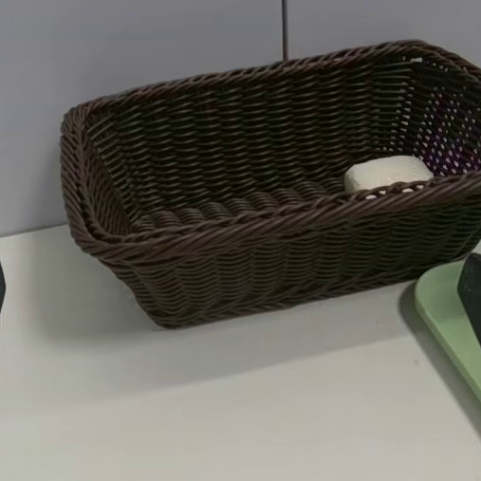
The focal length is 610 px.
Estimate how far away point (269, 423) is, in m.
0.350
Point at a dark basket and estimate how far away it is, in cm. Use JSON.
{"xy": [209, 157], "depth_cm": 49.9}
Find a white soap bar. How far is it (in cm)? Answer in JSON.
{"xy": [369, 170], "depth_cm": 46.1}
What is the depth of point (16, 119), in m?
0.478
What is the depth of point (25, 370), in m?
0.410
